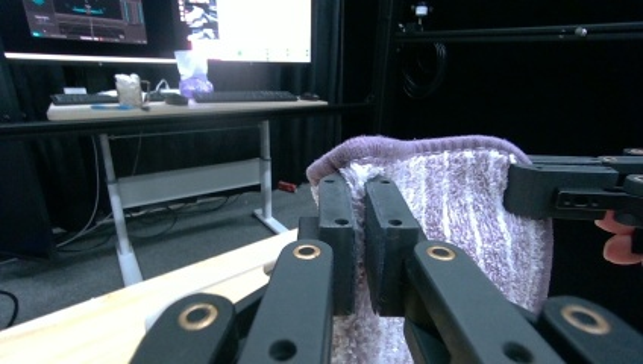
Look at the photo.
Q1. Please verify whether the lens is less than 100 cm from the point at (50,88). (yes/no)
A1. No.

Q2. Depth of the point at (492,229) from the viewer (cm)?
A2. 14.4 cm.

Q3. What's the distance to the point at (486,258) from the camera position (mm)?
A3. 138 mm.

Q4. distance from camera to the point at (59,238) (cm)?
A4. 164.0 cm.

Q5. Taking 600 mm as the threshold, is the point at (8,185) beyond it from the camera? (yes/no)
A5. Yes.

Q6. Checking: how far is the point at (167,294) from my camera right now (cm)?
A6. 43.0 cm.

